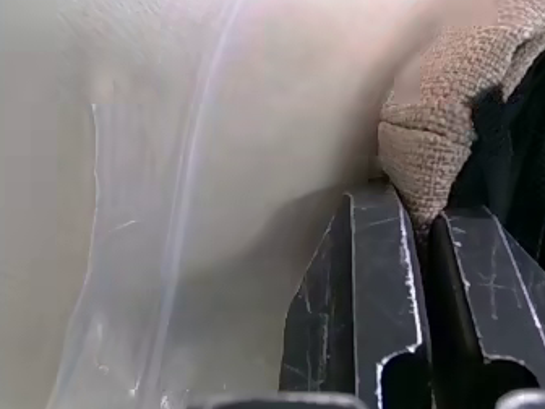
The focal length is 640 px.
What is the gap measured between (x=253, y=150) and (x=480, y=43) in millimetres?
38

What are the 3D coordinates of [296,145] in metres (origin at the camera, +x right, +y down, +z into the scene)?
(0.004, -0.010, 0.104)

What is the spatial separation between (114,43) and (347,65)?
0.036 m

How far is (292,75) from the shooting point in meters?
0.101

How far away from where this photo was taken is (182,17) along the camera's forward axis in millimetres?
93

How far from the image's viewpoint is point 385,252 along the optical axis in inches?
2.91

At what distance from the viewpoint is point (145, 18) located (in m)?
0.091

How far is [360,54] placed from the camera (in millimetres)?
104

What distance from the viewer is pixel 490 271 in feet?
0.234

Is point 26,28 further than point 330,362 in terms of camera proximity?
Yes

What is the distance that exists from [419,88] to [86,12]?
1.82 inches

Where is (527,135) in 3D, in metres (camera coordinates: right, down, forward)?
(0.042, -0.011, 0.101)

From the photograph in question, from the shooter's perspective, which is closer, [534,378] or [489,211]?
[534,378]

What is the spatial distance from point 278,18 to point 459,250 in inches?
1.85

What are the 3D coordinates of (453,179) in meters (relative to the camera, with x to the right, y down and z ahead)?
(0.025, -0.004, 0.087)

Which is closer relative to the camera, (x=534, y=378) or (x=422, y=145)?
(x=534, y=378)

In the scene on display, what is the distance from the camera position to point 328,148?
0.106 metres

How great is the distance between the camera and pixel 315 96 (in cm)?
10.3

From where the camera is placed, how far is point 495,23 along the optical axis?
8.5cm

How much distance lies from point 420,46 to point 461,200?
3.1 cm
